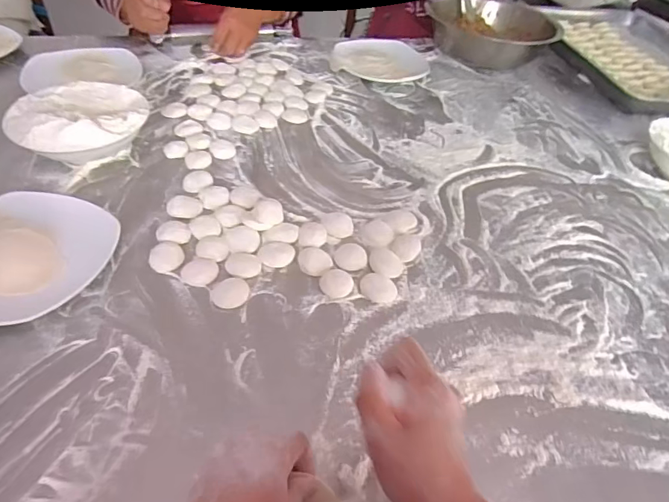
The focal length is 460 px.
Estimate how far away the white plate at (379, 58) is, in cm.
95.4
